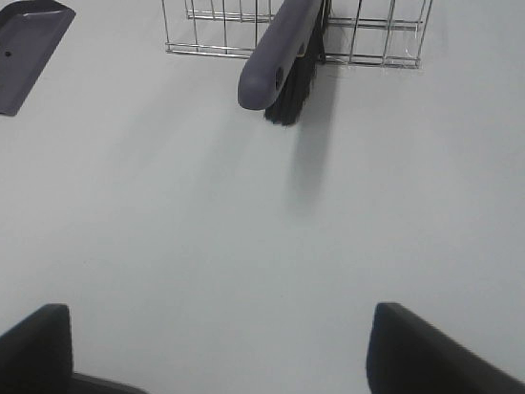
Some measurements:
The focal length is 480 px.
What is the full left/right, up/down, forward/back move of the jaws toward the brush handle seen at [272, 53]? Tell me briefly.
It needs 1.7 inches to the right, 2.2 inches up and 10.0 inches forward.

